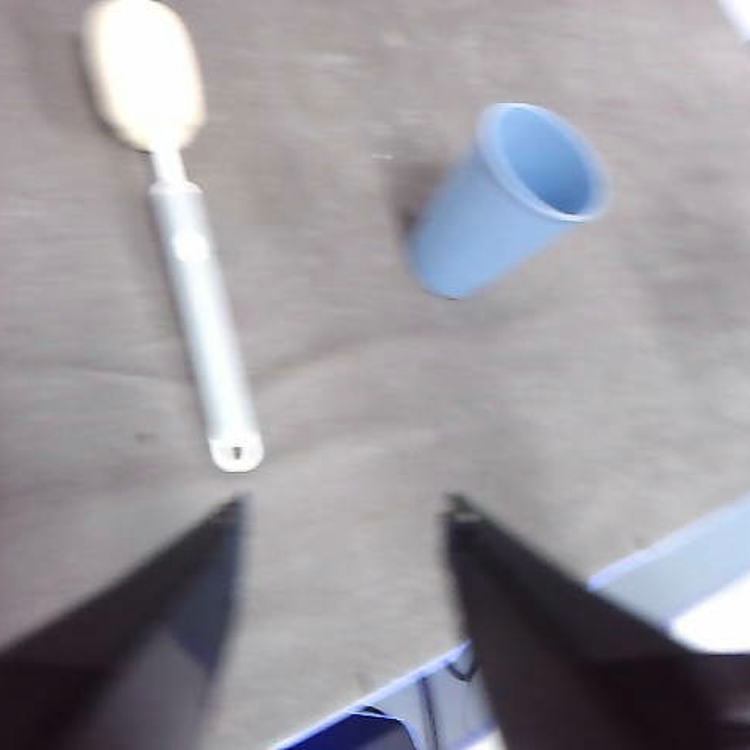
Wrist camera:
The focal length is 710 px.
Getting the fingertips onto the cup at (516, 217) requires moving 94 millimeters to the right, 16 millimeters up and 285 millimeters forward.
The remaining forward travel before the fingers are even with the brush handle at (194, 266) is 252 millimeters.
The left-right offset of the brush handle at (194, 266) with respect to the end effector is 79 millimeters to the left.
